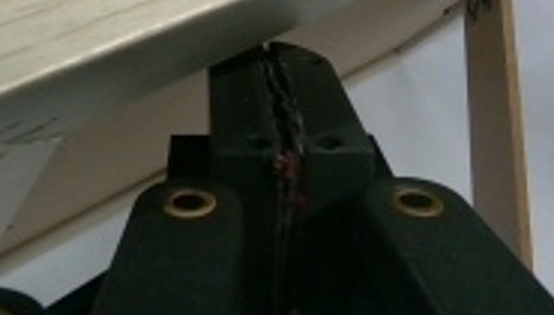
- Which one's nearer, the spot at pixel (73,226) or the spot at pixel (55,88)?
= spot at pixel (55,88)
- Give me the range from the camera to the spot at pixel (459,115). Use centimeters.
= 32.4
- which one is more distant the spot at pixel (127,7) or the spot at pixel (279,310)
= spot at pixel (279,310)
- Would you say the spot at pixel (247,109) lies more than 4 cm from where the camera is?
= Yes
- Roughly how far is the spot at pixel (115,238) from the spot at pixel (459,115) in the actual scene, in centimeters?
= 17.6
